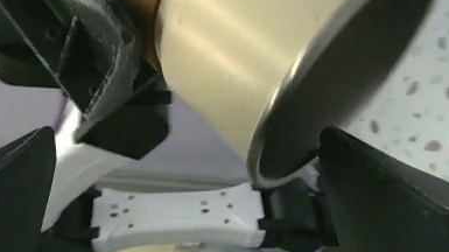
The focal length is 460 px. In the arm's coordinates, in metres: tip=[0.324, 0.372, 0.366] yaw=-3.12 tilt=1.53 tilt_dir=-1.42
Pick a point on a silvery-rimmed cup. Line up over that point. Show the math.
Silvery-rimmed cup: at (264, 28)
Going straight down, the gripper lands: right of the picture
Offset right in the picture: about 0.065 m (as if seen from straight overhead; perspective puts the point's pixel left of the landing spot)
Offset up in the picture: about -0.006 m
Picture right, in the arm's axes = (cos(yaw), sin(yaw)) = (cos(-3.12), sin(-3.12)) = (-1.000, -0.022)
Picture up, in the arm's axes = (-sin(yaw), cos(yaw)) = (0.022, -1.000)
Move = offset right * picture right + offset up * picture up = 0.065 * (-1.000, -0.022) + (-0.006) * (0.022, -1.000) = (-0.065, 0.005) m
Goal = tip + move = (0.324, 0.372) + (-0.065, 0.005) = (0.259, 0.377) m
Length of the move = sqrt((-0.065)^2 + 0.005^2) = 0.065 m
Already lined up (within 0.02 m)? 0.065 >= 0.02, so no
